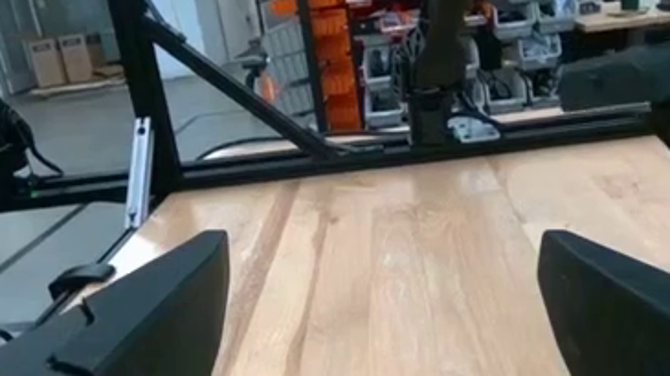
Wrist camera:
Give the depth of the point at (72, 257) relative to the camera. Answer in cm. Answer in a sentence.
It's about 294.5 cm away.
Give the depth of the point at (46, 222) relative to the camera. Answer in cm. Answer in a sentence.
It's about 331.8 cm away.
Give the depth of the point at (268, 222) relative to the camera. Answer in cm. Answer in a sentence.
It's about 66.8 cm away.
Give the depth of the point at (173, 343) relative to the camera. Answer in cm. Answer in a sentence.
It's about 7.9 cm away.
Give the depth of the point at (491, 96) relative to the camera. Answer in cm. Answer in a sentence.
It's about 260.9 cm away.
Give the depth of the point at (380, 246) relative to the camera. Answer in cm. Answer in a sentence.
It's about 56.6 cm away.
